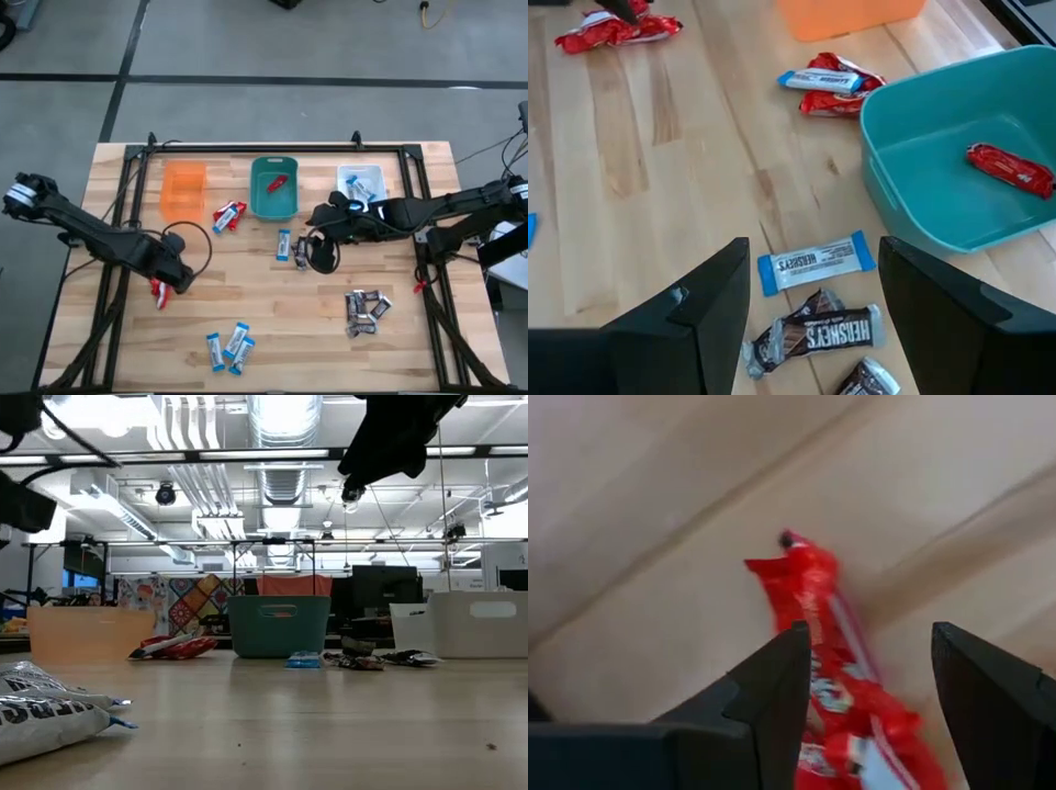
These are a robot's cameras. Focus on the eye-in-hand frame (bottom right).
Operator: If the end effector should aim straight at the red candy @ x=831, y=670, what in-plane move is needed?
Robot: Left by 1.2 centimetres and down by 2.4 centimetres
Operator: distance from camera to the red candy @ x=831, y=670?
Robot: 13.7 centimetres
